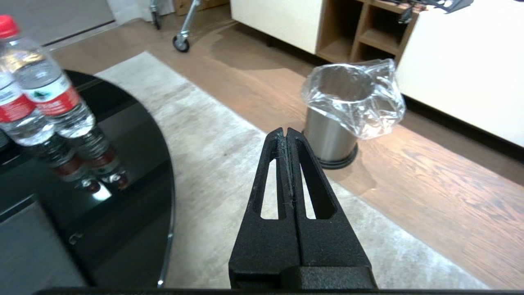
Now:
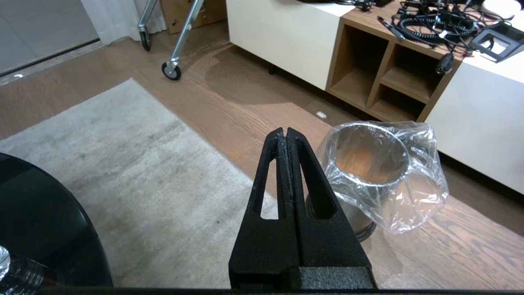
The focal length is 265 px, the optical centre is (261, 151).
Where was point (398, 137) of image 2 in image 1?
[368, 72]
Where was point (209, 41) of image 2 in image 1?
[213, 21]
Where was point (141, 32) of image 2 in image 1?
[152, 12]
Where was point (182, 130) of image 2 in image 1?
[193, 90]
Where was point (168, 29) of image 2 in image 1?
[176, 11]
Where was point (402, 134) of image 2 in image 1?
[371, 70]
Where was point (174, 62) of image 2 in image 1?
[184, 34]
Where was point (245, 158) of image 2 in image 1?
[247, 110]
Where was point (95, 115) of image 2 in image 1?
[116, 79]
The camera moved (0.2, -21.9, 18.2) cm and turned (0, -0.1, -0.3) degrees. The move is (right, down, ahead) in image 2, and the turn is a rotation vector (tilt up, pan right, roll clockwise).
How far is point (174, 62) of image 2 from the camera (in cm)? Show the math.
Same point in image 1: (184, 34)
Lens distortion: small
Without the rotation = (184, 34) rotated by (0, 0.1, 0.3) degrees = (185, 34)
Parallax in y = 34 − 62 = -28 px
Pixels from centre = 34 − 151 = -117 px
Depth = (focal length × move down − pixels from centre × move ahead) ÷ parallax = (265 × (-21.9) − (-117) × 18.2) ÷ (-28) = (-5803.5 − (-2129.4)) ÷ (-28) = -3674.1 ÷ (-28) = 131.2 cm
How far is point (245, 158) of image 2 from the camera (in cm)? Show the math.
Same point in image 1: (247, 110)
Lens distortion: small
Without the rotation = (247, 110) rotated by (0, 0.1, 0.3) degrees = (248, 110)
Parallax in y = 110 − 158 = -48 px
Pixels from centre = 110 − 151 = -41 px
Depth = (focal length × move down − pixels from centre × move ahead) ÷ parallax = (265 × (-21.9) − (-41) × 18.2) ÷ (-48) = (-5803.5 − (-746.2)) ÷ (-48) = -5057.3 ÷ (-48) = 105.4 cm
